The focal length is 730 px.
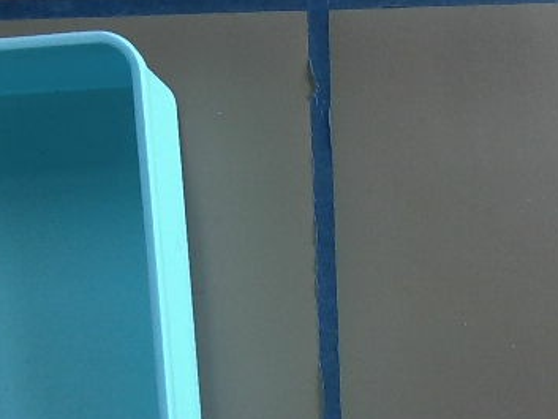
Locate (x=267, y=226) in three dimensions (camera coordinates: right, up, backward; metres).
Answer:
(-0.005, -0.008, -0.362)

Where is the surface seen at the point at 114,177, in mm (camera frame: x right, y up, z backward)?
(-79, 15, -361)

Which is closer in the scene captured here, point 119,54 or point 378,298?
point 119,54

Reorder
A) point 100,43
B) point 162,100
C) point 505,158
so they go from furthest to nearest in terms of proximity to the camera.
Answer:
point 505,158
point 162,100
point 100,43

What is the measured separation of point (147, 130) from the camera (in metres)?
0.267

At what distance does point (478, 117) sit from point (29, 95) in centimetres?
21.7

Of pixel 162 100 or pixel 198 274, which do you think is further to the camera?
pixel 198 274

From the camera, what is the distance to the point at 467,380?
364 mm

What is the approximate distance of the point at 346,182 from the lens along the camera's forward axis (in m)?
0.358

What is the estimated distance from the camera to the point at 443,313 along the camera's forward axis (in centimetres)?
36.2

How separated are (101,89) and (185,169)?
5.5 cm

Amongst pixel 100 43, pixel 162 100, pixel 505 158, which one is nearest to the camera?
pixel 100 43

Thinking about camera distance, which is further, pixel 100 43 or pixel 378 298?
pixel 378 298

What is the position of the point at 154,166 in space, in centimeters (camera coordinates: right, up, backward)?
(-4.7, 1.6, -28.2)

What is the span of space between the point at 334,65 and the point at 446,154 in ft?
0.230

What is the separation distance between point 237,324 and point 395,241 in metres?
0.089

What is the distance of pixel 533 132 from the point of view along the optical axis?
0.350m

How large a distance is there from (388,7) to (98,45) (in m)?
0.154

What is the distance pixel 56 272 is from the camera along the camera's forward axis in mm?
366

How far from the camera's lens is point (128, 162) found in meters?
0.359

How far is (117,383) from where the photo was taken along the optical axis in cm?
37.0

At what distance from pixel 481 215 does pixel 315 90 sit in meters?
0.103

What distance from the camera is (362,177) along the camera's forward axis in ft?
1.172
